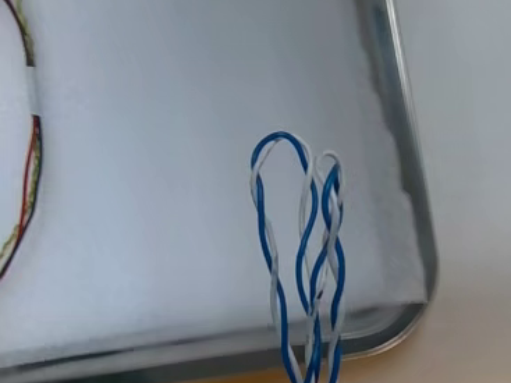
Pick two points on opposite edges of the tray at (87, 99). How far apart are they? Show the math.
Real size ≈ 18.0 cm
Edges: (44, 123), (403, 66)
Apparent size = √((403 − 44)² + (123 − 66)²) = 363 px
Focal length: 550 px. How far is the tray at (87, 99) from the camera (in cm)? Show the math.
Distance from the camera = focal length × real size ÷ apparent size = 550 × 18.0 ÷ 363 = 27.3 cm
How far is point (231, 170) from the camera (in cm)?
26.6
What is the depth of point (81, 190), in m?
0.274
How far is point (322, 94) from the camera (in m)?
0.263
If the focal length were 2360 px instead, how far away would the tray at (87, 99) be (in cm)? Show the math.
Distance from the camera = focal length × real size ÷ apparent size = 2360 × 18.0 ÷ 363 = 117.0 cm
